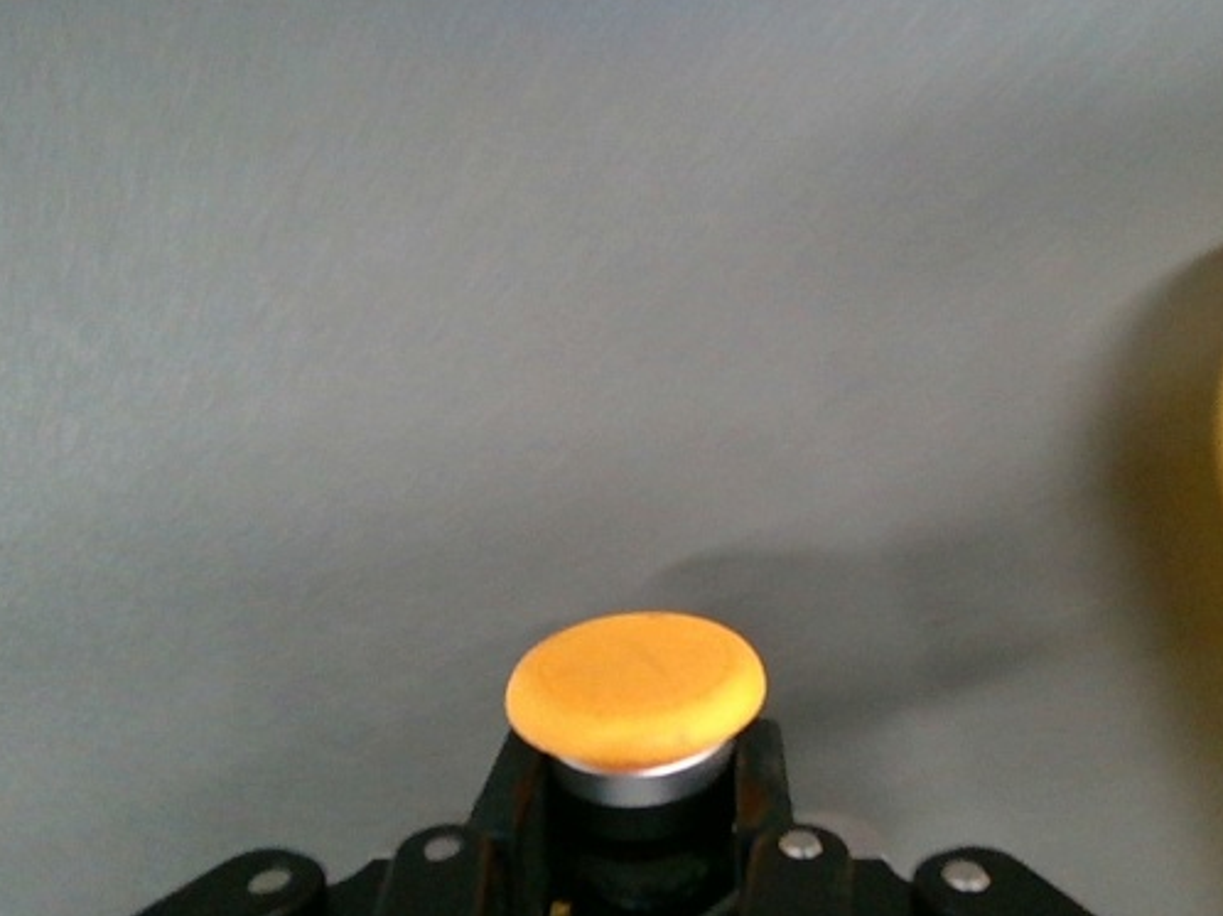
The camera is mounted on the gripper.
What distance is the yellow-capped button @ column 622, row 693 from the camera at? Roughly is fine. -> 14 centimeters
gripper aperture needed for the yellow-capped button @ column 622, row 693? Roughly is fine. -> 4 centimeters
